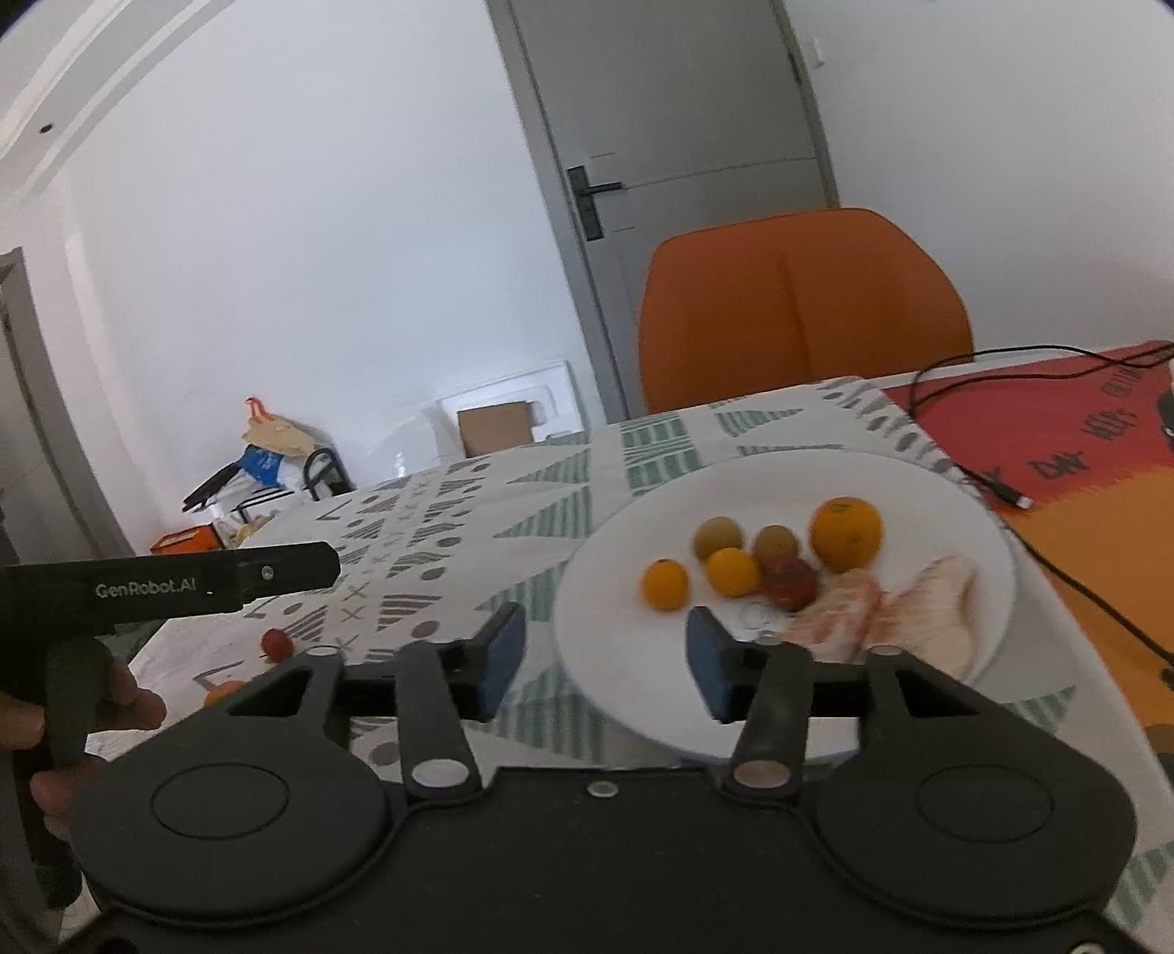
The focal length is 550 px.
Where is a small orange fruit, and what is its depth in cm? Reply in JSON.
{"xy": [666, 581], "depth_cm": 25.5}
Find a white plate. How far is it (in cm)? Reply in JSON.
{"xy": [621, 650], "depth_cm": 22.9}
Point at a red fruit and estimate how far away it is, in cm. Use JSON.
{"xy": [275, 643], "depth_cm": 30.7}
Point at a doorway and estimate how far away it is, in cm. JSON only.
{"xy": [670, 117], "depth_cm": 135.0}
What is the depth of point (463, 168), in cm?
143.7
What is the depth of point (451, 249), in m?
1.55
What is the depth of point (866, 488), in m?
0.27
